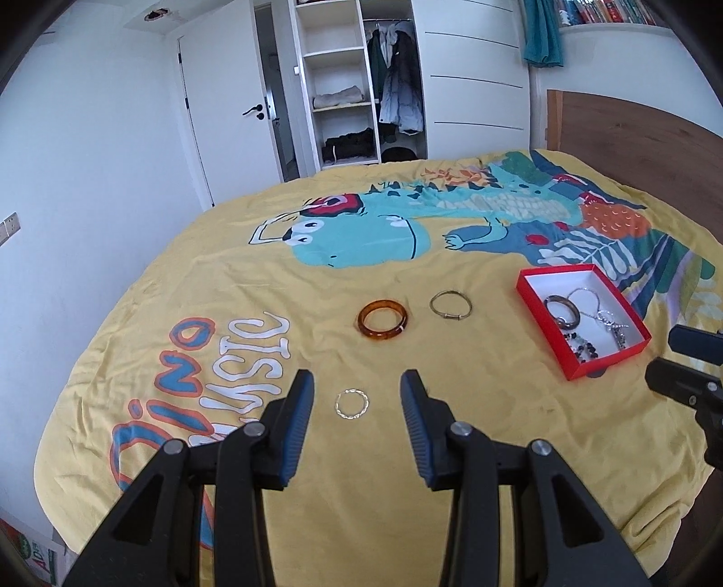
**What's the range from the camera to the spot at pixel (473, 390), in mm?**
310 mm

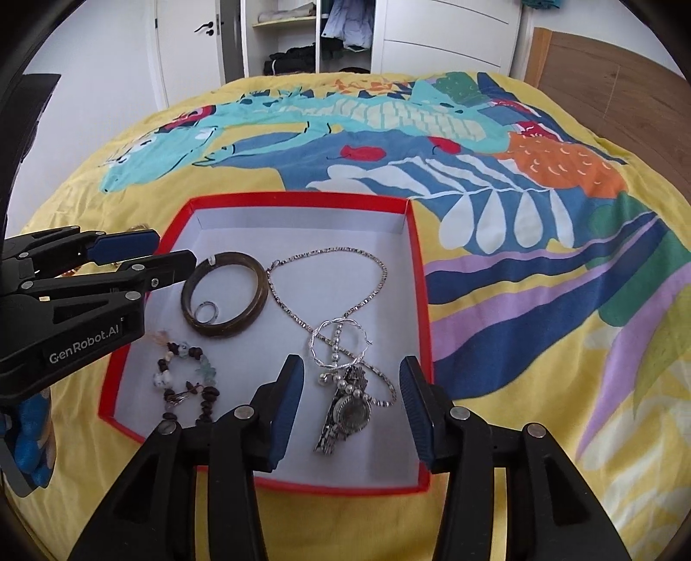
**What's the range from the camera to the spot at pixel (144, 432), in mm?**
125 mm

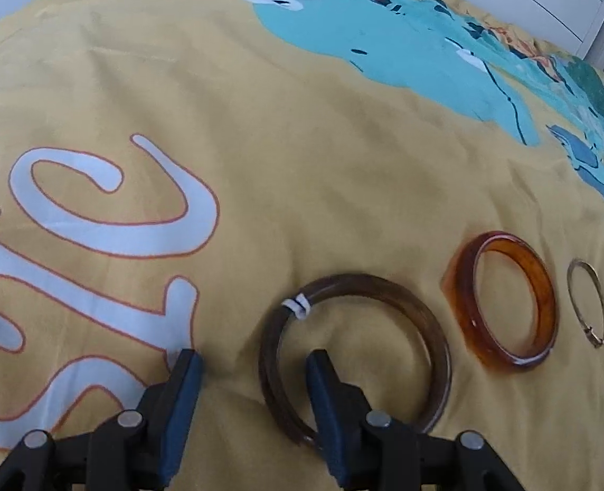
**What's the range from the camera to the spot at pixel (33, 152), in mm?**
118 mm

